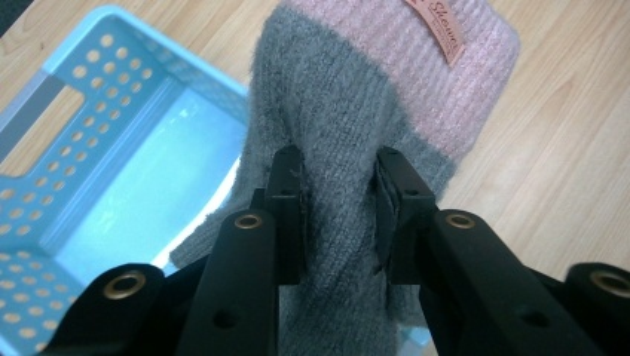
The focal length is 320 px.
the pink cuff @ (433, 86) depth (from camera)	11.9 cm.
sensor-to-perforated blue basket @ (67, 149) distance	25.5 cm.
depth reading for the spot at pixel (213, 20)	31.1 cm.
